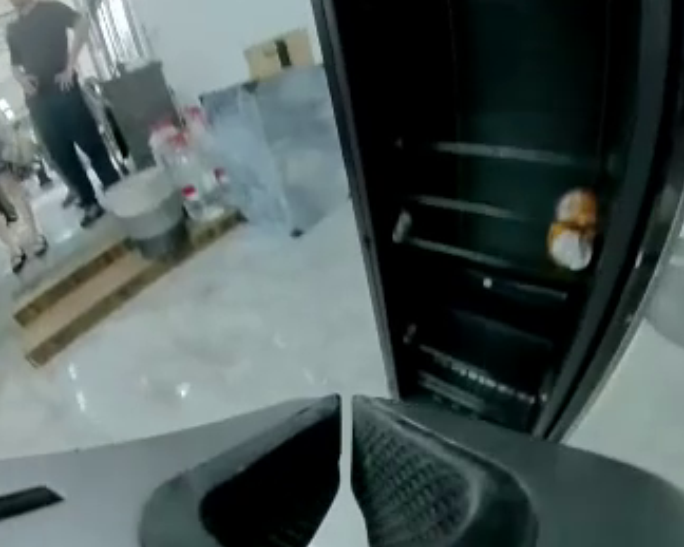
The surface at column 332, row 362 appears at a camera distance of 1.0m.
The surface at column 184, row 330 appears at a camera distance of 1.2m.
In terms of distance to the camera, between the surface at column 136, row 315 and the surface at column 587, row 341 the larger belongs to the surface at column 136, row 315.
